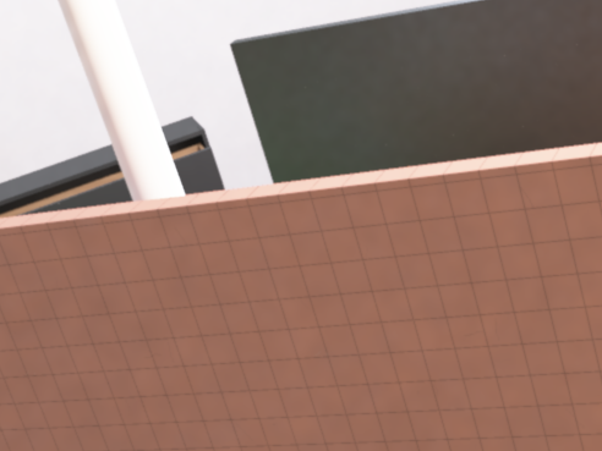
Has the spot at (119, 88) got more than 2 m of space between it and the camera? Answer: No
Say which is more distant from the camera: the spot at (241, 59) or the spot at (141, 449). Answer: spot at (241, 59)
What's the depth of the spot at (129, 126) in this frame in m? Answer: 1.21
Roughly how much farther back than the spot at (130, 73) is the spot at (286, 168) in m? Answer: 0.92
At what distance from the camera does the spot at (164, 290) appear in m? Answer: 0.96
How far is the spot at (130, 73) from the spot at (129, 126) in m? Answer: 0.05
